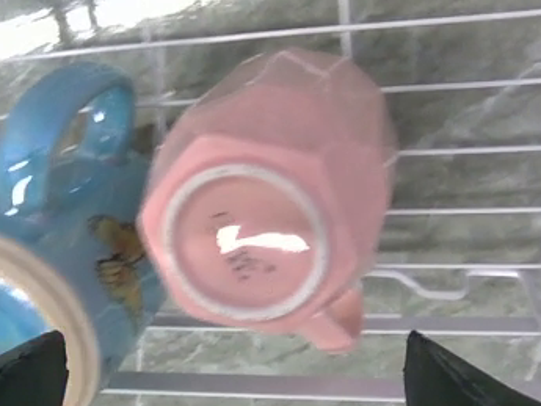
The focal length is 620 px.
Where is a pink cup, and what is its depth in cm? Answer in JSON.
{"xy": [265, 190], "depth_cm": 16.4}
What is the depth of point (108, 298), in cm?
21.0
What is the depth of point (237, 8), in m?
0.29
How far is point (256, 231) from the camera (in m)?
0.17
